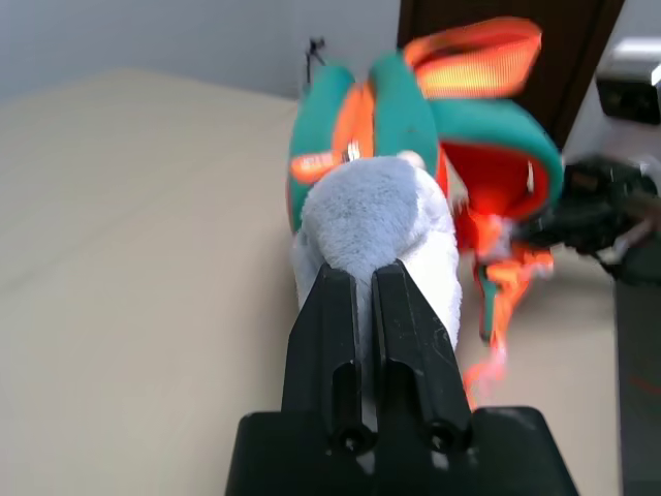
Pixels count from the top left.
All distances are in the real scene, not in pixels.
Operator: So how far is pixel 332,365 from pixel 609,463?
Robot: Somewhere around 0.349 m.
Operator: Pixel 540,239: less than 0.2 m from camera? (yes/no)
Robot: No.
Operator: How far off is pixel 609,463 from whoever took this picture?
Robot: It's roughly 0.318 m from the lens.
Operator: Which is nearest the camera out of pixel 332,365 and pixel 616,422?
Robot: Pixel 332,365 is closer.
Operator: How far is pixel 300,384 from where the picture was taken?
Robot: Around 0.084 m.
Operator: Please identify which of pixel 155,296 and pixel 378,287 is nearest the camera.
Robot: Pixel 378,287 is closer.
